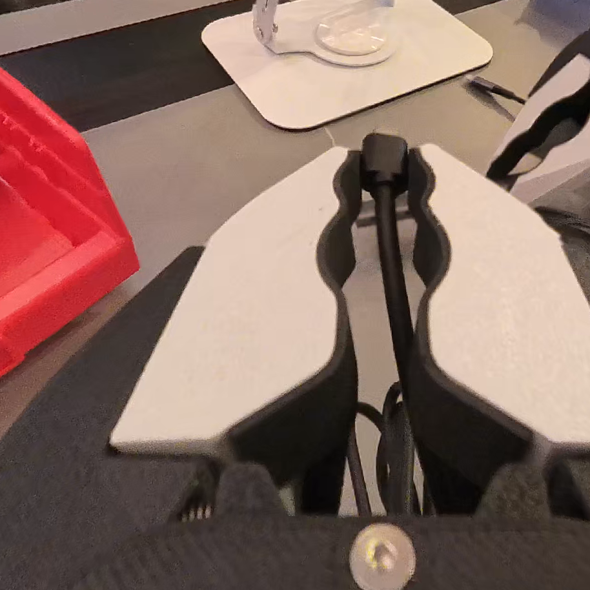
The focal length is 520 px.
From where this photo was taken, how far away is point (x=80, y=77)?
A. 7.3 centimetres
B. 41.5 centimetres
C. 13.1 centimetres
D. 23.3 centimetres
B.
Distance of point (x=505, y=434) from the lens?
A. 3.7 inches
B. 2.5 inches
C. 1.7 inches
B.
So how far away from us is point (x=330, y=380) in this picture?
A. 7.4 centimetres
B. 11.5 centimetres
A.
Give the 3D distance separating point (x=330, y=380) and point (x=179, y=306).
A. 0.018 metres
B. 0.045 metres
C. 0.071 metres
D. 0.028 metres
D.
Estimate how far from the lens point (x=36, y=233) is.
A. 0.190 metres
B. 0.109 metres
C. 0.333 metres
C.
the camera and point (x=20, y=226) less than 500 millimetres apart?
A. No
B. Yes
B.
